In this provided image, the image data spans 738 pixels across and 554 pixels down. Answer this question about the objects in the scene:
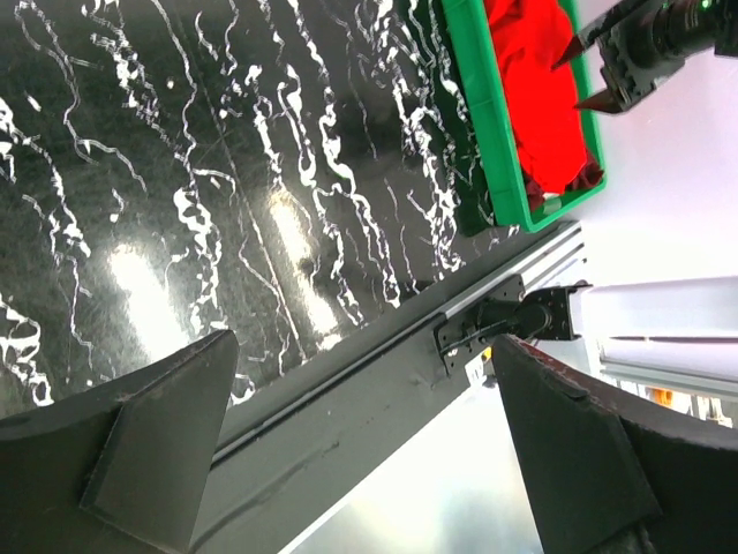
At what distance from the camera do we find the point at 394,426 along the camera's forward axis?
0.547 m

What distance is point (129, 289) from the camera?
1.211 feet

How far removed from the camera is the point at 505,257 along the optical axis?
702 mm

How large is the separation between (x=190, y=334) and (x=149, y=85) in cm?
21.5

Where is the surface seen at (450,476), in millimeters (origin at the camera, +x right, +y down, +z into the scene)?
(110, 269, 618)

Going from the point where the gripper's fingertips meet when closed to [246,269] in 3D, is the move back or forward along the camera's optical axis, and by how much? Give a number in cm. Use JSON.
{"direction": "forward", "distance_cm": 28.2}

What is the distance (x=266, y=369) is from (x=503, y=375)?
1.127ft

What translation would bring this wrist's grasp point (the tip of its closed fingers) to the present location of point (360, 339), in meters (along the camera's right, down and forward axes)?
(-0.010, 0.048, 0.371)

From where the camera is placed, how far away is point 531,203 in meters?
0.659

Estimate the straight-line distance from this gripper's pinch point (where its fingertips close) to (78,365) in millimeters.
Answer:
305

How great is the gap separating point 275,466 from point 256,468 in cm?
2.0

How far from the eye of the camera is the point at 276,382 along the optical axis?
45.5 centimetres

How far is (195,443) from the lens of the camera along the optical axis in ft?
0.370

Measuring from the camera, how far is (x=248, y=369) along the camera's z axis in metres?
0.435

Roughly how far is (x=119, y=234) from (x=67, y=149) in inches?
2.86

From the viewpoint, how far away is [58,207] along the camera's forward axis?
338 millimetres

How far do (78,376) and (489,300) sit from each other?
485 millimetres

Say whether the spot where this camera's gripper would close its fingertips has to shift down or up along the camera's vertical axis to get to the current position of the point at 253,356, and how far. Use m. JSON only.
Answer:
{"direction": "down", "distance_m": 0.053}

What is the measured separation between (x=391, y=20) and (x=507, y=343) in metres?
0.518

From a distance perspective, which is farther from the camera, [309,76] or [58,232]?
[309,76]

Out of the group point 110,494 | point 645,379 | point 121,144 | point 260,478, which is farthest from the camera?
point 645,379

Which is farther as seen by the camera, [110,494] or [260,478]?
[260,478]

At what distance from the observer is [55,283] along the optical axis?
33.8 centimetres

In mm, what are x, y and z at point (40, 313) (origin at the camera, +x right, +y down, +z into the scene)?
(-247, 24, 333)

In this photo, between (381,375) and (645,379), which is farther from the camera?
(645,379)

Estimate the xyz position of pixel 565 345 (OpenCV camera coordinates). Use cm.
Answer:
(35.0, 11.6, 80.5)

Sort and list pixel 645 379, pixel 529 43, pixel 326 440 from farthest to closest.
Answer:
pixel 645 379 → pixel 529 43 → pixel 326 440
